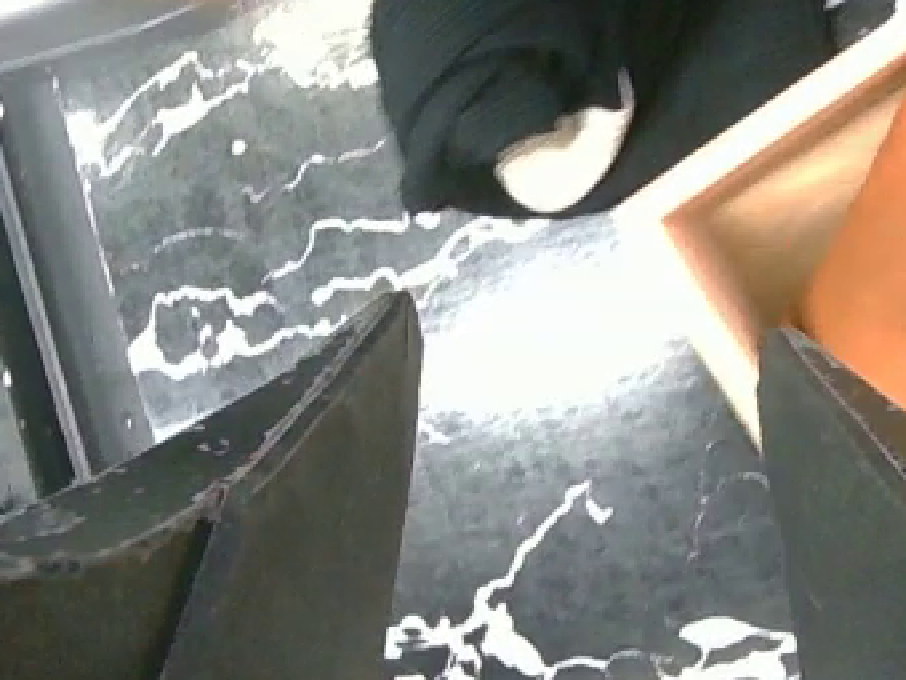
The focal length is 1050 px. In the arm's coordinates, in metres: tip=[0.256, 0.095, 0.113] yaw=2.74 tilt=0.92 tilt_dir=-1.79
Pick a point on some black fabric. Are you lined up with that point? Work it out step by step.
Black fabric: pixel (510, 25)
Where the gripper would land, going straight down: (686, 308)
Offset right in the picture: about -0.026 m
Offset up in the picture: about 0.059 m
Picture right, in the arm's axes = (cos(yaw), sin(yaw)) = (cos(2.74), sin(2.74)) = (-0.920, 0.391)
Picture up, in the arm's axes = (-sin(yaw), cos(yaw)) = (-0.391, -0.920)
Move = offset right * picture right + offset up * picture up = -0.026 * (-0.920, 0.391) + 0.059 * (-0.391, -0.920) = (0.001, -0.064) m
Goal = tip + move = (0.256, 0.095) + (0.001, -0.064) = (0.257, 0.031) m
Length of the move = sqrt(0.001^2 + (-0.064)^2) = 0.064 m
Lined up (within 0.02 m)? 0.064 >= 0.02, so no
